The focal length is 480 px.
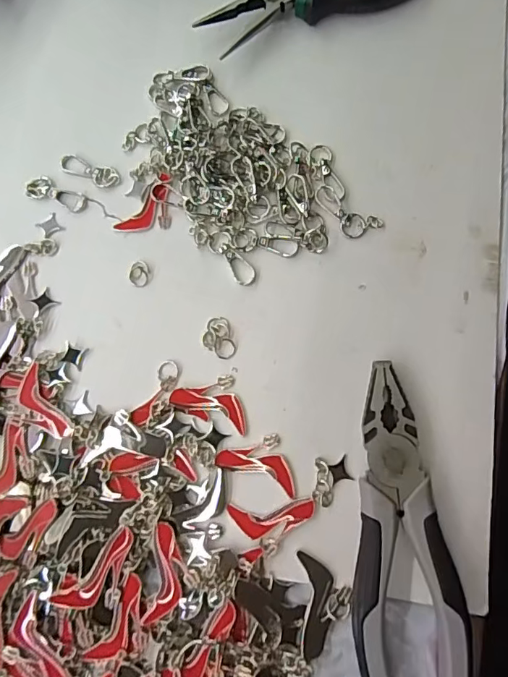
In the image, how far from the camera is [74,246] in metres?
0.31

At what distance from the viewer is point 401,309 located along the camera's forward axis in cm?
28.0

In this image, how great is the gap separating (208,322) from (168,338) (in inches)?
1.00

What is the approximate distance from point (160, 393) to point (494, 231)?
0.22m

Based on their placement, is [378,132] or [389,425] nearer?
[389,425]

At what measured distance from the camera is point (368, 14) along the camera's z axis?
297 millimetres

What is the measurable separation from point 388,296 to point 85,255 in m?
0.19

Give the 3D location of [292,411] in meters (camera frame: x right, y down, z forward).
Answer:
(0.024, 0.037, 0.283)

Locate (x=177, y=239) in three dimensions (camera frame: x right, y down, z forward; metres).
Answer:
(-0.046, -0.066, 0.298)

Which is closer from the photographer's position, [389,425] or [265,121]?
[389,425]

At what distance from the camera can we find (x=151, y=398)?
290 millimetres

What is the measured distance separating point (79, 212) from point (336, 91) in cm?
18.8

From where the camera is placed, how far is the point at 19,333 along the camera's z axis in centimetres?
29.5

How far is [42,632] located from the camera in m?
0.28

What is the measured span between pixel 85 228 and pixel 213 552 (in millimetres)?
203

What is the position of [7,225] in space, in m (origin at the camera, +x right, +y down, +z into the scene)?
(-0.154, -0.077, 0.311)

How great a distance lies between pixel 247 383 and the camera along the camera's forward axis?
11.27 inches

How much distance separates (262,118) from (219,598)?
0.28 meters

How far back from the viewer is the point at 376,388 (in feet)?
0.87

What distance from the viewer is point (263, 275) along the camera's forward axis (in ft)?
0.95
